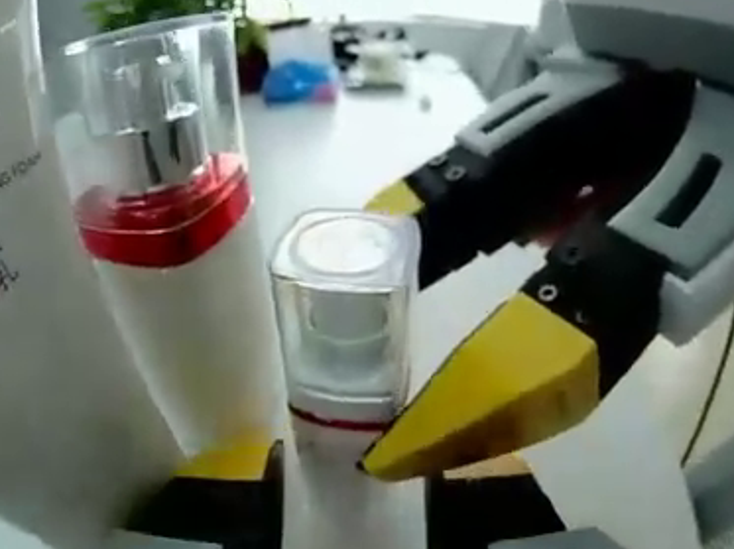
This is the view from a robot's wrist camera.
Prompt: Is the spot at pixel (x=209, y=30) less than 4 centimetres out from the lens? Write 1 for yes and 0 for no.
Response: 0

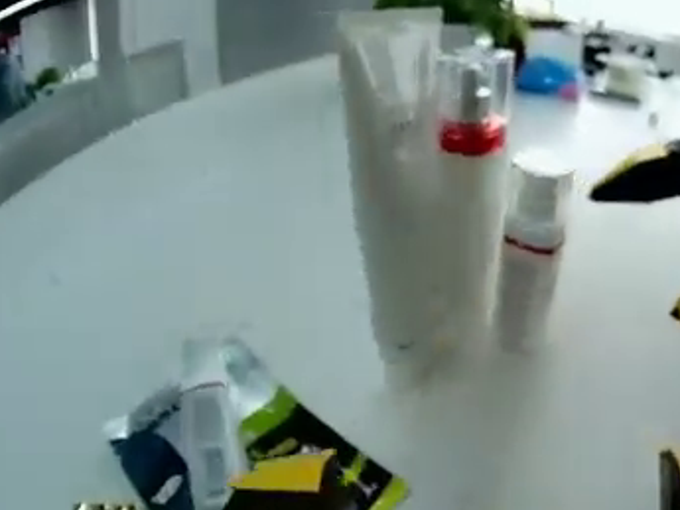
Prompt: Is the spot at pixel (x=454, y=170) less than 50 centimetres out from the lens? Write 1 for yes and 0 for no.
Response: 1

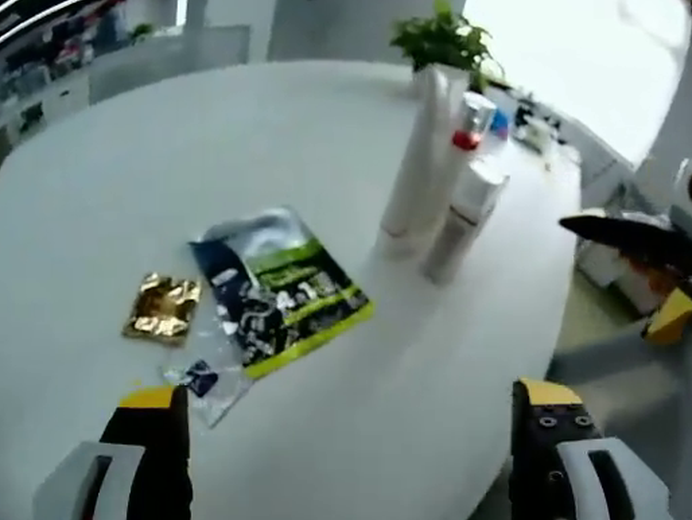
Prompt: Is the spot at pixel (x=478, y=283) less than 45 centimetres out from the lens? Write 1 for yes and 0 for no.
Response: 1

